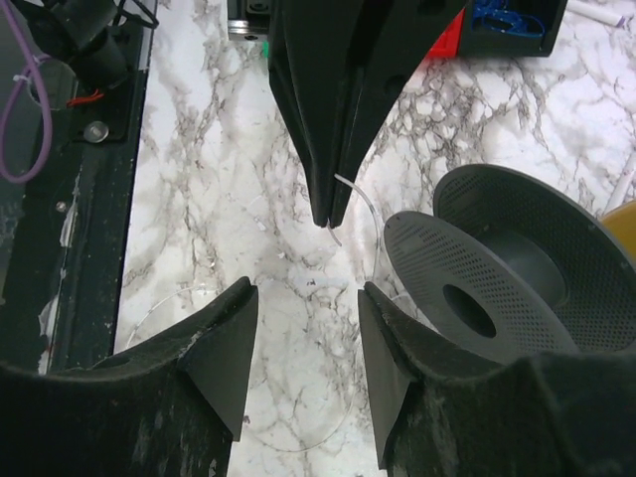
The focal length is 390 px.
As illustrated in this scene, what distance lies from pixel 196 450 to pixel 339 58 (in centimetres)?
11.4

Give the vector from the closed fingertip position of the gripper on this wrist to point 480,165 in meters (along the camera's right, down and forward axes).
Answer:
(0.127, -0.077, 0.146)

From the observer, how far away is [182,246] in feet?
1.44

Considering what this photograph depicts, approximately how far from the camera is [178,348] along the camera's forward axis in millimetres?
85

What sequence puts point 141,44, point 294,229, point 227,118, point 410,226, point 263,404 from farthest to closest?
point 141,44, point 227,118, point 294,229, point 263,404, point 410,226

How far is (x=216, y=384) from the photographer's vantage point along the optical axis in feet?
0.33

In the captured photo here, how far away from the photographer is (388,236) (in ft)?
1.20

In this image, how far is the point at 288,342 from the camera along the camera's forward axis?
0.41 metres

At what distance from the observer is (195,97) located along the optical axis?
0.50m

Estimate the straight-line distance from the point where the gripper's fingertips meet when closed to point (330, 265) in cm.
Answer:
28.4

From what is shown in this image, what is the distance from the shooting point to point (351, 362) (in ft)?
1.32

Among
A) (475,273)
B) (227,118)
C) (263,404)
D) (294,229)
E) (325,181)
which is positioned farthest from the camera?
(227,118)

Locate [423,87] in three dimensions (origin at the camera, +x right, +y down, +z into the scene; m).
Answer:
(0.134, -0.200, 0.505)

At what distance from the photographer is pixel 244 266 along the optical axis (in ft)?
1.42

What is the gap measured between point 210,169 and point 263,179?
6.7 cm

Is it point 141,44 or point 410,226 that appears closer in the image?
point 410,226

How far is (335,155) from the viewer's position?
158 millimetres

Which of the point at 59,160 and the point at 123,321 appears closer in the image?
the point at 123,321

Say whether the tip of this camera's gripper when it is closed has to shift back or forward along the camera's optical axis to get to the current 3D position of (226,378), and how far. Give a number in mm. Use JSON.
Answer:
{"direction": "back", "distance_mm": 40}

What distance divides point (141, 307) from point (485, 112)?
47.3 cm

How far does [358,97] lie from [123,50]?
0.51m

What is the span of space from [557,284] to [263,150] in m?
0.34

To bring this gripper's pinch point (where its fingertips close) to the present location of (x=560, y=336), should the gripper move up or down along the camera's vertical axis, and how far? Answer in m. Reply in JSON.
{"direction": "down", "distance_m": 0.036}

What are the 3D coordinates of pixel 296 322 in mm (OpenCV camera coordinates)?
(-26, 86, 414)

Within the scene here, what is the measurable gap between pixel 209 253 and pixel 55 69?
0.34m

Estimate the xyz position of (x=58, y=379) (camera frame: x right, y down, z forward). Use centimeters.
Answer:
(-2.8, 1.5, 4.1)

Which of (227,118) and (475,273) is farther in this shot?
(227,118)
